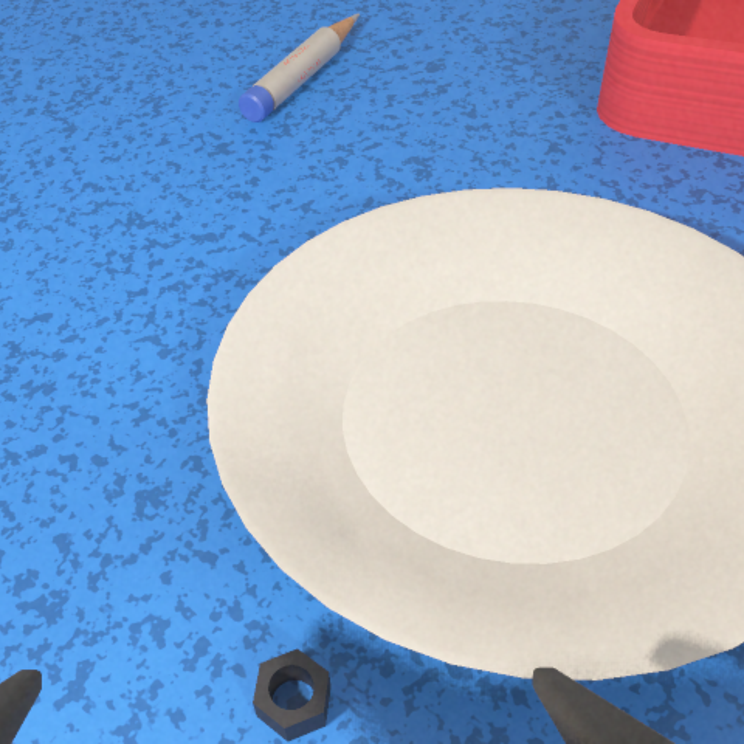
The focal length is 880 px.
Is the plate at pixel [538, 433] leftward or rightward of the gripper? Right.
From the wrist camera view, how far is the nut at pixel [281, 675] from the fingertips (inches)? 2.3 in.
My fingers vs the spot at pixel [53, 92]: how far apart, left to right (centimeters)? Left: 10.8 cm.
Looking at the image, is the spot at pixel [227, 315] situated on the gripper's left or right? Left.
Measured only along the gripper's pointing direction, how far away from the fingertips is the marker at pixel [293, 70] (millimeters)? 245 mm.
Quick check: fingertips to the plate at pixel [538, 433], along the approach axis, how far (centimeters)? 9.8 cm.
